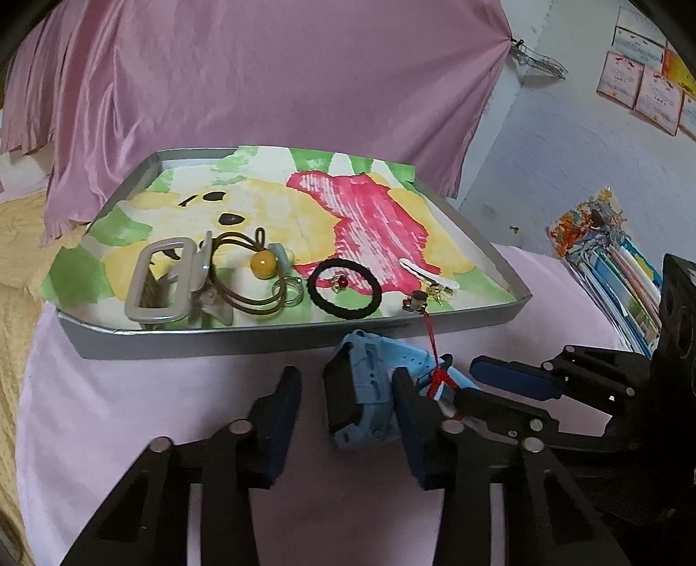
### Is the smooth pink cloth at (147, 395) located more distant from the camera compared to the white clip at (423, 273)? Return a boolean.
false

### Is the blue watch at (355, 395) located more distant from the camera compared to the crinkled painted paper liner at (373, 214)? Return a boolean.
false

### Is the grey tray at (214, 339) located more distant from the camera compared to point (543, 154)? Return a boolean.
false

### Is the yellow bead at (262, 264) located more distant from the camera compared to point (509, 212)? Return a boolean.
false

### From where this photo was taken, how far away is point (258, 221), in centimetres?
23.1 cm

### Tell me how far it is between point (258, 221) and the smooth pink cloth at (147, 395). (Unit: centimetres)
16.9 cm

